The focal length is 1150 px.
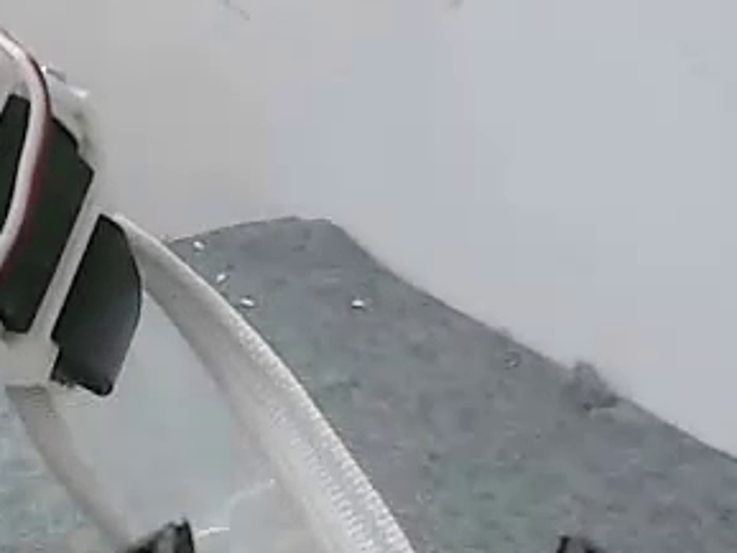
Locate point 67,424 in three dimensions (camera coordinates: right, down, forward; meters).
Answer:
(-0.071, 0.035, 0.268)

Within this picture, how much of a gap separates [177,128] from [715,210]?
1.700 ft

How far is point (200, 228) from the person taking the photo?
0.983 meters

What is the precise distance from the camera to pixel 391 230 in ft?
2.581

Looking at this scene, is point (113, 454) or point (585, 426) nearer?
point (113, 454)

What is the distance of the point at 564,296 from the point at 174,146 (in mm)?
436

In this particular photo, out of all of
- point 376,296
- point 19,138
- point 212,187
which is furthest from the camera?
point 212,187

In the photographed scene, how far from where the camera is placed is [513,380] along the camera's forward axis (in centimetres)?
63.9

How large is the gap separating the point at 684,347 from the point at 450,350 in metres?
0.128

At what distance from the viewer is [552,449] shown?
0.580 m

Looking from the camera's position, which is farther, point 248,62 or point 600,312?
point 248,62

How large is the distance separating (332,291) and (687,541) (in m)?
0.279

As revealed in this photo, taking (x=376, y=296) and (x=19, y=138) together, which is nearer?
(x=19, y=138)

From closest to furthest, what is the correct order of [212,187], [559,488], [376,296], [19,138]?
[19,138] → [559,488] → [376,296] → [212,187]

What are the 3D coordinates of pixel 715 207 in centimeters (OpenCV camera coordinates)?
(17.5, -3.4, 59.7)

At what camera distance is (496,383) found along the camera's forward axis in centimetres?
63.4

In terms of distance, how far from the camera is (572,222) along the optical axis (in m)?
0.669

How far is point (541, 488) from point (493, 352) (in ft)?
0.428

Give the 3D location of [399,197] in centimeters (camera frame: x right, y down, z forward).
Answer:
(2.0, -5.3, 77.6)

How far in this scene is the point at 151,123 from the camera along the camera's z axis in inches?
39.90

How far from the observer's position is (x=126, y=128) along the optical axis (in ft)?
3.438

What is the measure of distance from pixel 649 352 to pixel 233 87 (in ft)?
1.366

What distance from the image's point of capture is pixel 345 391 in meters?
0.613
